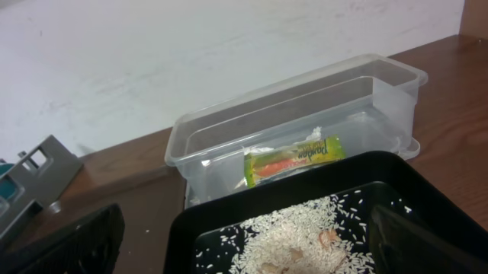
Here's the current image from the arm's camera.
Query: Looking at the image, how far left or right of the fingertips is the black tray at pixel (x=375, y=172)?
Result: 0.161 m to the right
Query: Tell me how much farther the gripper must advance to line up with the black tray.
Result: 0.183 m
